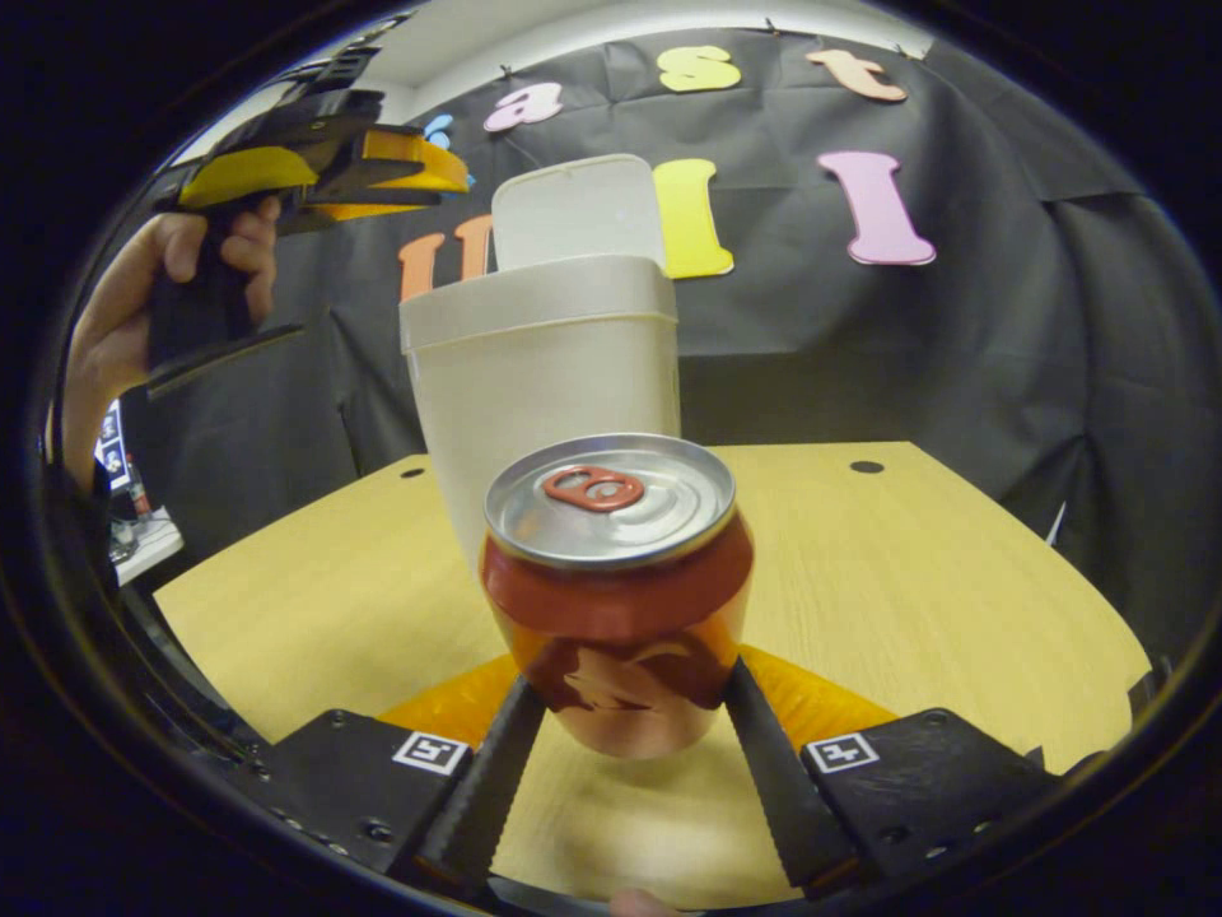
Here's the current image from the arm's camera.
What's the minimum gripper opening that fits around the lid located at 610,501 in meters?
0.056 m.
